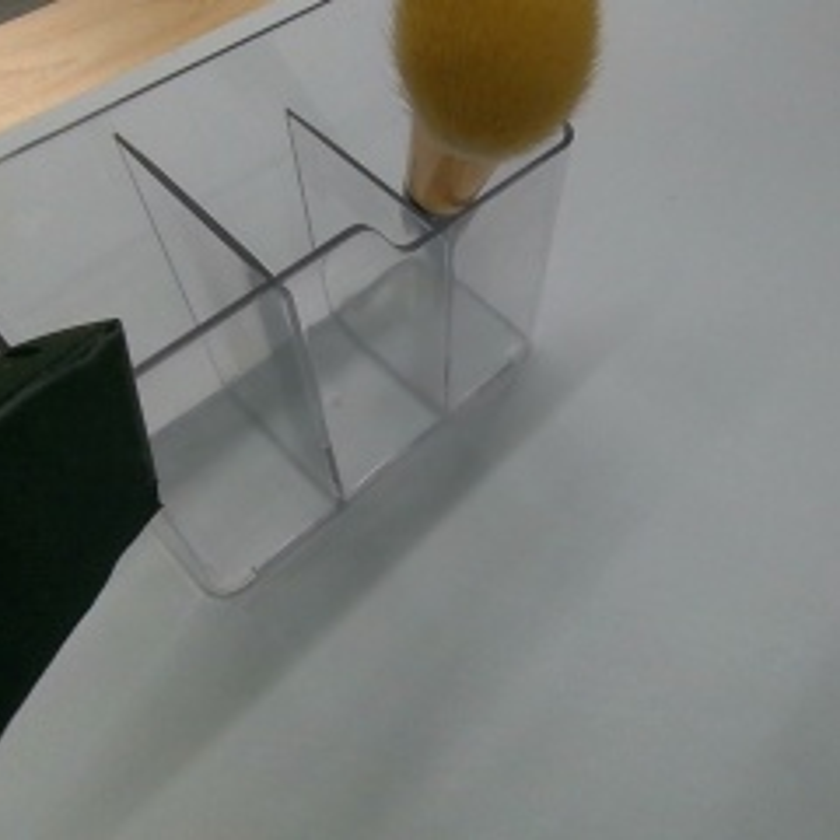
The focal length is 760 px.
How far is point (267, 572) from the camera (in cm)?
20.9
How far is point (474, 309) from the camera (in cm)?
20.1
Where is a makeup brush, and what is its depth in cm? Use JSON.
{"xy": [495, 57], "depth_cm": 9.5}
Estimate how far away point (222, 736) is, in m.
0.188
